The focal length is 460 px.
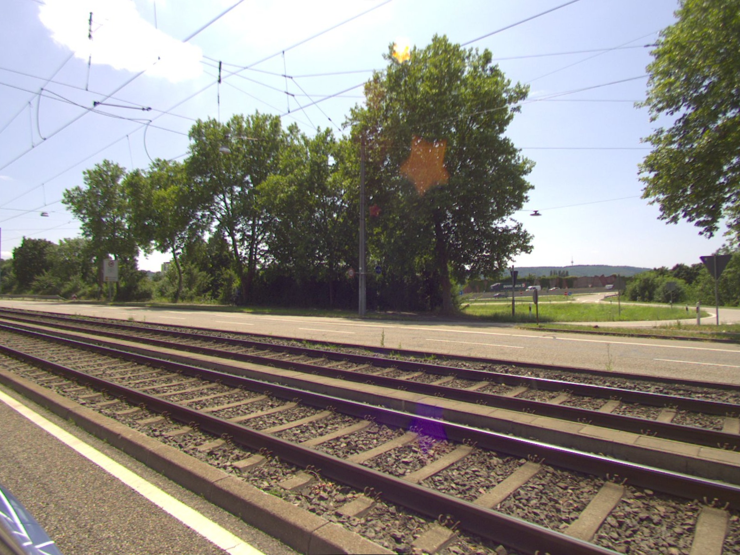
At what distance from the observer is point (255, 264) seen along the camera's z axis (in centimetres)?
4302

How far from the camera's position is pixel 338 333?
17.1 meters

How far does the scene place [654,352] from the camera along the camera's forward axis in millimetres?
12045

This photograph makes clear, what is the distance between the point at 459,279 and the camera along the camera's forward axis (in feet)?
104

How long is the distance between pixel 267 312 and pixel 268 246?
32.1 ft

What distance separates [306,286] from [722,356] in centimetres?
3474

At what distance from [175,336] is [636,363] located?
42.9 feet

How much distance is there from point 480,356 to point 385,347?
282 centimetres

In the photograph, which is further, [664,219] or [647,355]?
[664,219]

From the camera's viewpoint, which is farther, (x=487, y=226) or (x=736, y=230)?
(x=487, y=226)

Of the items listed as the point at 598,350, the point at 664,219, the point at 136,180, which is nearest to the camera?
the point at 598,350

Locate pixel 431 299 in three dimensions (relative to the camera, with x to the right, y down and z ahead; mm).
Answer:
(4823, 1704, 36310)

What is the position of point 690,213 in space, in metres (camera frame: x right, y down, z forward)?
(11.61, -2.25, 16.65)

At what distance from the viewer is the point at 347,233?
40628mm

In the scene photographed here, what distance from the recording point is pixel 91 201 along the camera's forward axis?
188 feet

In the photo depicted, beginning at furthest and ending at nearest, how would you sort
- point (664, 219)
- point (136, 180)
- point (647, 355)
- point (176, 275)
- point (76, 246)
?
point (76, 246) → point (176, 275) → point (136, 180) → point (664, 219) → point (647, 355)

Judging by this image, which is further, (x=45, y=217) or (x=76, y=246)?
(x=76, y=246)

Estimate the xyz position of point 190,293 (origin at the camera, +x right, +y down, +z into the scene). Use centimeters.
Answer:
(-2145, 189, 5524)

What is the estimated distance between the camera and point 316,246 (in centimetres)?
3485

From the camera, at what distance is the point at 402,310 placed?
36163 mm

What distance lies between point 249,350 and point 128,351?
2.95 metres

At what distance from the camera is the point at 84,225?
5868 cm

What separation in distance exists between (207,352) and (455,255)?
72.3ft
